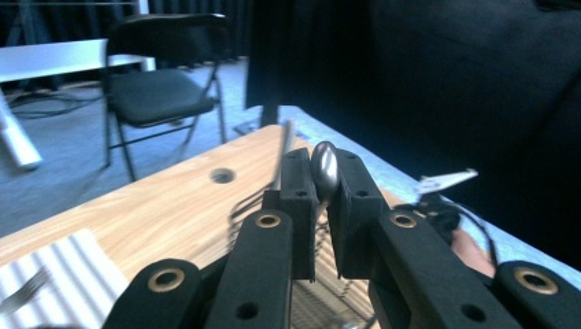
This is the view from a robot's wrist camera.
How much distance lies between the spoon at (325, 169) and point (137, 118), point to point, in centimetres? 111.9 cm
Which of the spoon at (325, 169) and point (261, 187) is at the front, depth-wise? The spoon at (325, 169)
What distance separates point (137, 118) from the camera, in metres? 1.051 m
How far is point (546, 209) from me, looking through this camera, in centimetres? 111.4 cm
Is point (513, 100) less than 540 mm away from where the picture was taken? No
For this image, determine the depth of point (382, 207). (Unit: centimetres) 7.8 cm
